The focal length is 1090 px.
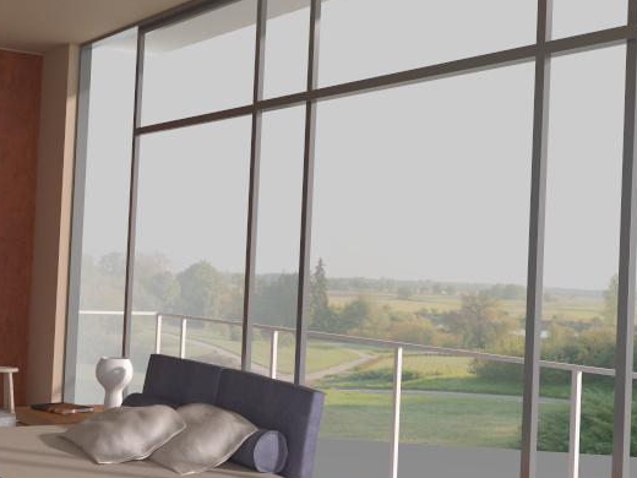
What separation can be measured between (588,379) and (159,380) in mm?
19882

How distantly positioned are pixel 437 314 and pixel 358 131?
458 cm

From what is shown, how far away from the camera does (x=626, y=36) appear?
402 centimetres

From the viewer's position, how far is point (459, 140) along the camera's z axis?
2496 centimetres

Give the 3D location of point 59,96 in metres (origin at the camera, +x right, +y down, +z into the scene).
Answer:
(-2.04, -1.13, 8.51)

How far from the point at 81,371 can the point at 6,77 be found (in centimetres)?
1773

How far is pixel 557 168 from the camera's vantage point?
81.2 feet

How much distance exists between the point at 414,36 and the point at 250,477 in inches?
842

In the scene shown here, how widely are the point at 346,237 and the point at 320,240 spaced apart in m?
0.60

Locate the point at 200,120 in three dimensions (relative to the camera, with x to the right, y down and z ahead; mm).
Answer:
(-745, -745, 6817)

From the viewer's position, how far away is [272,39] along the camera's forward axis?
25428 millimetres

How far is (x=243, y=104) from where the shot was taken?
83.4 feet

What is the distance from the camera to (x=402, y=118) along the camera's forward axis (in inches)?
988

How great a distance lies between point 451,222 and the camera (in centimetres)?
2491

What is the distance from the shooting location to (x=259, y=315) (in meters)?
25.2

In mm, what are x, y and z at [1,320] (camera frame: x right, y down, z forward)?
(-2547, 655, 8656)

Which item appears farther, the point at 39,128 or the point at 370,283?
the point at 370,283

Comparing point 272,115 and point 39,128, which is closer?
point 39,128

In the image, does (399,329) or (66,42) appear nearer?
(66,42)

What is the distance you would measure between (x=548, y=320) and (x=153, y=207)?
946 cm

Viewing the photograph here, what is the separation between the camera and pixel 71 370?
329 inches
